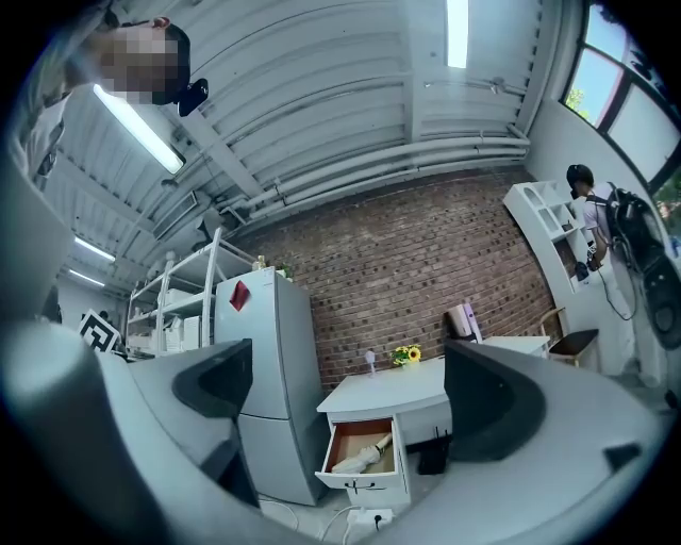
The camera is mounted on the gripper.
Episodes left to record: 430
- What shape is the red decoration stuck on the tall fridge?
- Diamond
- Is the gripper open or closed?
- It is open
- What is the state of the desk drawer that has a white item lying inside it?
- The drawer is pulled open.
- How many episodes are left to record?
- 430 episodes
- The spot at pixel (481, 276) closer than the spot at pixel (280, 392)? (Y/N)
- N.
- From where the camera is, is the spot at pixel (334, 325) the more distant one compared to the white desk at pixel (387, 390)? (Y/N)
- Y.
- How far would I have to move to get from the spot at pixel (432, 298) to the white desk at pixel (387, 390) in a straight line?
- I get 0.85 m.
